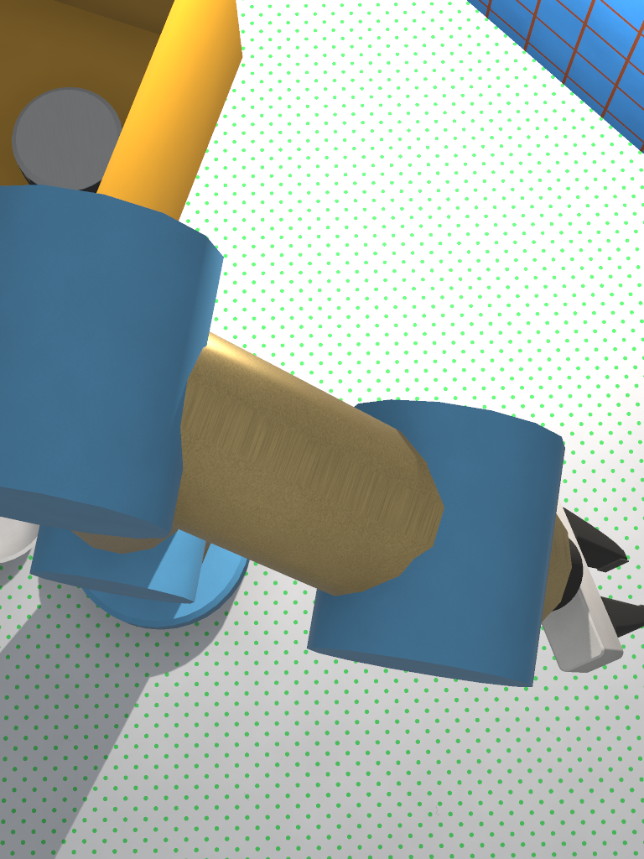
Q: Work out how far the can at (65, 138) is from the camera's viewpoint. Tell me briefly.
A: 42.6 inches.
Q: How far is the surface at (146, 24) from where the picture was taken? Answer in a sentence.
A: It's 44.4 inches away.
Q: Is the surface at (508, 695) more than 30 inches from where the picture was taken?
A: yep
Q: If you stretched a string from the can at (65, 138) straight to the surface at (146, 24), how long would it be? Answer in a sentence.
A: The distance is about 4.9 inches.
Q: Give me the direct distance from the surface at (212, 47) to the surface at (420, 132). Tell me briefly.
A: Estimated: 7.4 inches.
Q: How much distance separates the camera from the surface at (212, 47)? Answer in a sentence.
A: That's 40.4 inches.
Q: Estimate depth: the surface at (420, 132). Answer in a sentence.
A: It's about 44.2 inches away.
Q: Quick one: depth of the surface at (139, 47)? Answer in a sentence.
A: Its depth is about 44.7 inches.
